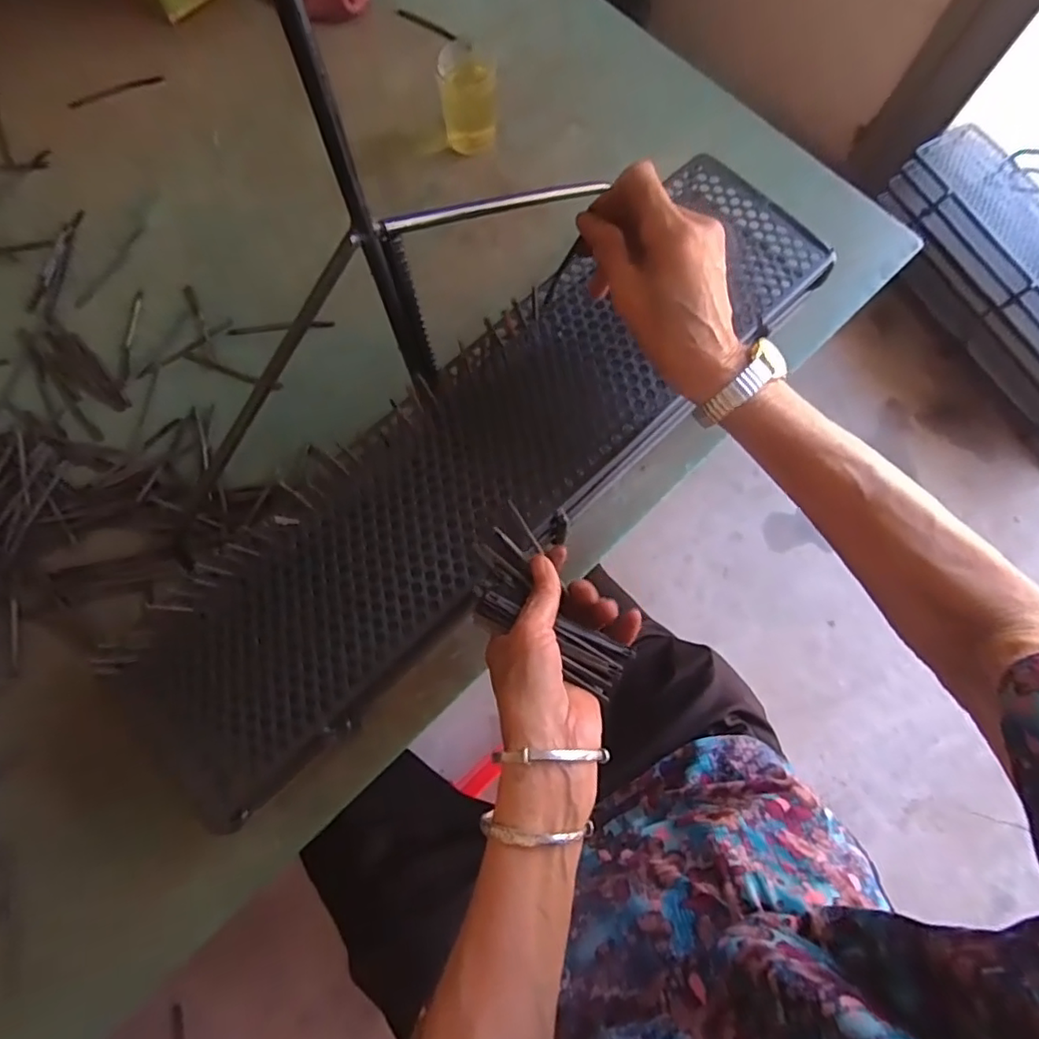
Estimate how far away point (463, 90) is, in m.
0.553
